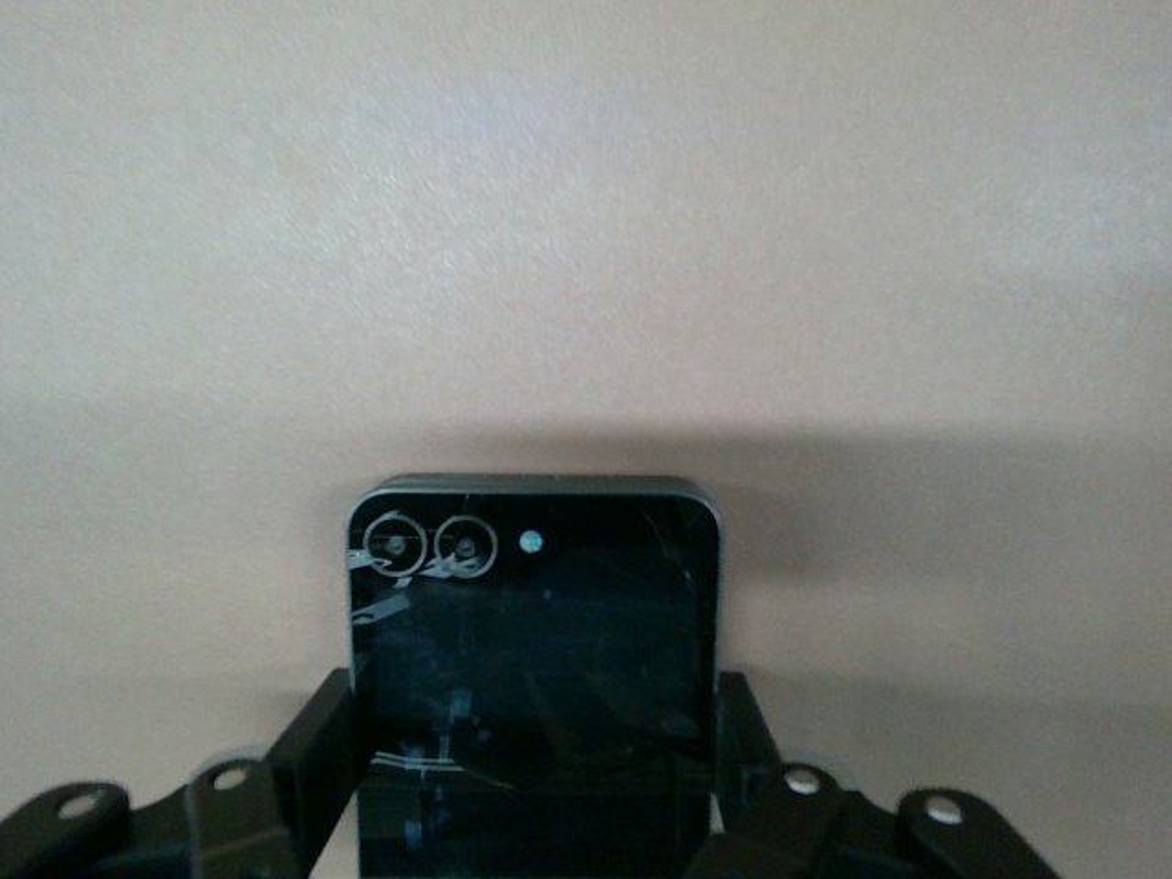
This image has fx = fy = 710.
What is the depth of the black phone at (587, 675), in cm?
14.1
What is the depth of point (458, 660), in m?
0.14
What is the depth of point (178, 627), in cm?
15.5
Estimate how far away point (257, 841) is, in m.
0.09
